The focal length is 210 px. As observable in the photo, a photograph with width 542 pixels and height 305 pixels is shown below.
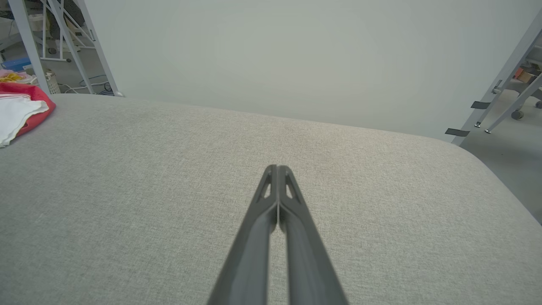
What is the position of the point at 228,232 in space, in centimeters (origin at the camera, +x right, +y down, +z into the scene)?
(-4.6, 8.9, 22.7)

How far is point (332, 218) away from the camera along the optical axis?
249mm

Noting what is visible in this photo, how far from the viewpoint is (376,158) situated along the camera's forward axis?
0.353m

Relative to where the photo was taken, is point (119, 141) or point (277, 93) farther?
point (277, 93)

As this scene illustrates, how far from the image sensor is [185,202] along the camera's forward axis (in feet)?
0.827

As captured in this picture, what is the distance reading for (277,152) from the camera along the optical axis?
13.48 inches

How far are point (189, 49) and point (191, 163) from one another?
47.3 centimetres

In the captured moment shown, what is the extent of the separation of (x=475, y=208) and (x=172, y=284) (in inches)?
15.64

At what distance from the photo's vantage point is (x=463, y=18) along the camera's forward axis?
449 millimetres

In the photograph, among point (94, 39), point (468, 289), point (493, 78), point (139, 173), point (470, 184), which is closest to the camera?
point (468, 289)

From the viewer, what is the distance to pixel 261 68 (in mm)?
616

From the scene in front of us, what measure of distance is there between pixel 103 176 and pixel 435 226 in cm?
43.9

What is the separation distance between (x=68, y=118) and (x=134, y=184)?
0.888ft

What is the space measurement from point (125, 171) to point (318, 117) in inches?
21.64

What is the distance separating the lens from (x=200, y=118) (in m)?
0.420

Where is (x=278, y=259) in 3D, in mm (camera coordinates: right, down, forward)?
(8, 109, 208)

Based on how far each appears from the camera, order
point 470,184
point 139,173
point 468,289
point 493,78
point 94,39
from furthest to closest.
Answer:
point 94,39
point 493,78
point 470,184
point 139,173
point 468,289

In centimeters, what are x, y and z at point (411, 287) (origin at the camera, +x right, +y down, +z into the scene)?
(13.9, 13.4, 19.7)

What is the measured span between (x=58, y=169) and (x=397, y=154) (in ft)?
1.762

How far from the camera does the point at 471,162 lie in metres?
0.383

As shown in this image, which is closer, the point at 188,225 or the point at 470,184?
the point at 188,225

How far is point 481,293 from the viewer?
19.5 cm

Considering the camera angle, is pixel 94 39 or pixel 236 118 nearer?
pixel 236 118
